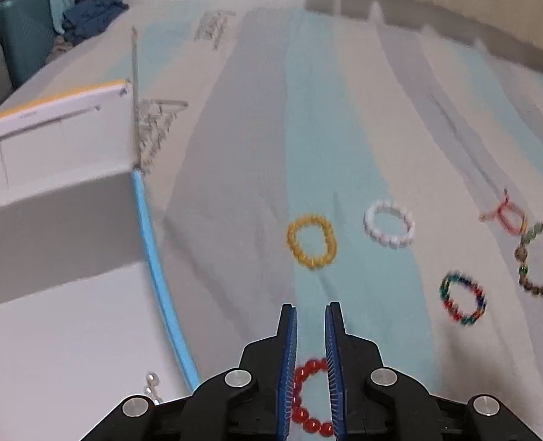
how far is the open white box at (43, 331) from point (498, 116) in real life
104.2 cm
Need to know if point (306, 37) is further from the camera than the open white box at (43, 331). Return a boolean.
true
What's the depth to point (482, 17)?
88.1 cm
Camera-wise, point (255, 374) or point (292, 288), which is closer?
point (255, 374)
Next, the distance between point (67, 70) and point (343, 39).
80.0 cm
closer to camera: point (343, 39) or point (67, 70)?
point (67, 70)
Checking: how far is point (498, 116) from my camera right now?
72.1 cm
